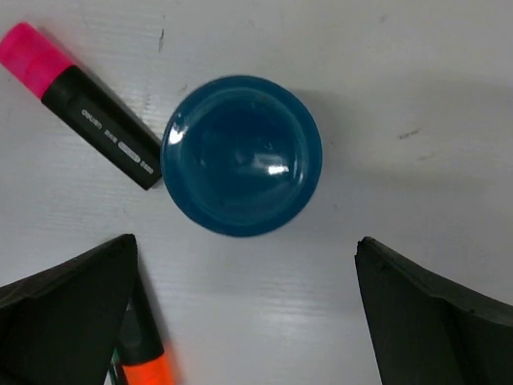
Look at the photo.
1. Give your best guess for how wide the cylinder is. In centimetres, please. Answer in a sentence.
A gripper closing on the cylinder needs an opening of about 6.3 cm.
2. Which of the orange highlighter seen at (146, 368) or the pink highlighter seen at (77, 106) is the shorter distance from the camera? Answer in a sentence.
In the depth comparison of the orange highlighter seen at (146, 368) and the pink highlighter seen at (77, 106), the closer one is the pink highlighter.
3. In three-dimensional space, how far apart are the pink highlighter seen at (77, 106) and the orange highlighter seen at (146, 368)? In centimetres, please. Answer in a sentence.
The distance from the pink highlighter seen at (77, 106) to the orange highlighter seen at (146, 368) is 15.6 cm.
